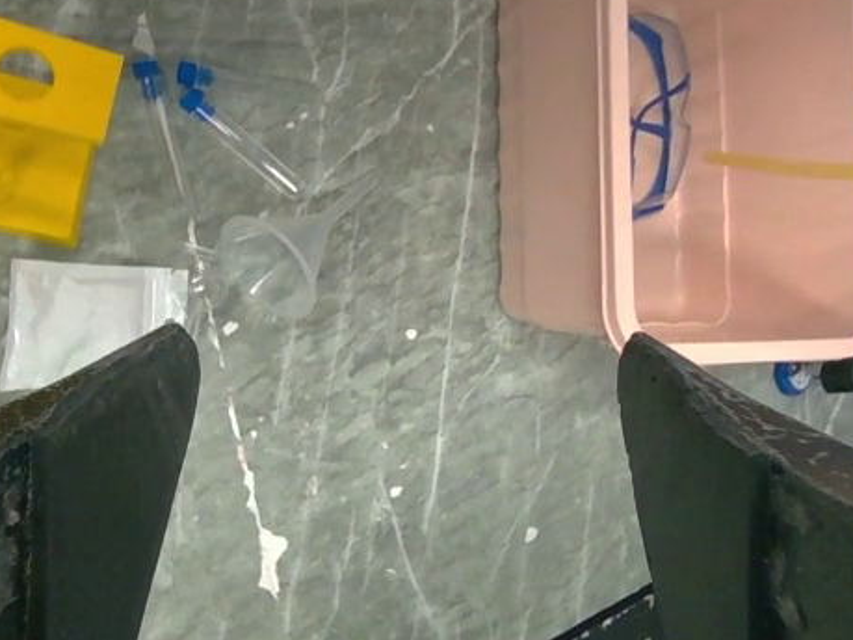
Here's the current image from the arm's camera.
Compared with the jaws, the small plastic bag near <82, 306> is off to the left.
Measured from the camera, the small plastic bag near <82, 306> is 38.9 cm away.
